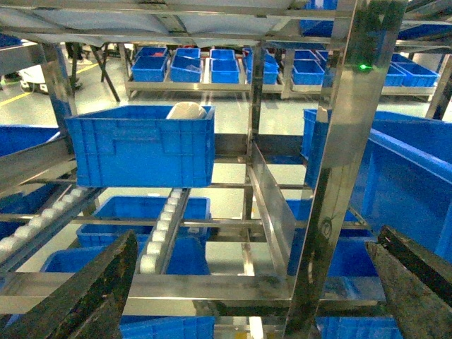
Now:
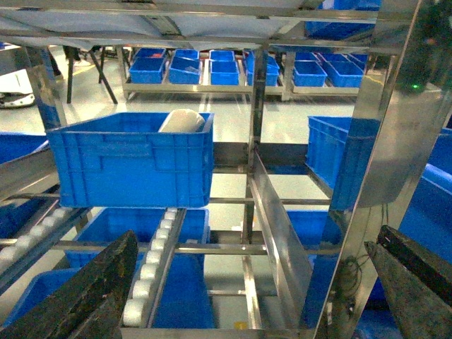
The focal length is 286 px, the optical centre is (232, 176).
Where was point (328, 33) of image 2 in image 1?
[320, 31]
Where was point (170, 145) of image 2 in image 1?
[176, 130]
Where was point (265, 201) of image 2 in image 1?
[263, 186]
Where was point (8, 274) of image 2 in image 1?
[38, 238]
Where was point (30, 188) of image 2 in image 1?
[45, 174]
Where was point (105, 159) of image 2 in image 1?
[118, 143]
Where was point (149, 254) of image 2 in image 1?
[159, 224]
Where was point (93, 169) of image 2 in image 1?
[107, 152]
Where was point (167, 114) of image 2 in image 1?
[171, 106]
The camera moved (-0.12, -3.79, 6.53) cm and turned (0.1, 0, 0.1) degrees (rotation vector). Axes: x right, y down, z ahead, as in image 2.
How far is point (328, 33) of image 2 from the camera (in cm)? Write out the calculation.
Same point in image 1: (320, 31)
Lens distortion: small
Corrected for the turn = (320, 31) rotated by (-0.1, 0, -0.1) degrees = (320, 31)
Disparity in x = 320 − 328 = -8 px, too small to triangulate
Depth by eye ≈ 72.5 cm
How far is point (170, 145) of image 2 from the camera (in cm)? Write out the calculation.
Same point in image 1: (176, 130)
Lens distortion: small
Corrected for the turn = (176, 130) rotated by (-0.1, 0, -0.1) degrees = (176, 131)
Disparity in y = 131 − 145 = -14 px
Pixels from centre = 131 − 176 = -45 px
Depth = (focal length × move down − pixels from centre × move ahead) ÷ disparity = (286 × (-3.79) − (-45) × 6.53) ÷ (-14) = (-1083.94 − (-293.85)) ÷ (-14) = -790.09 ÷ (-14) = 56.4 cm
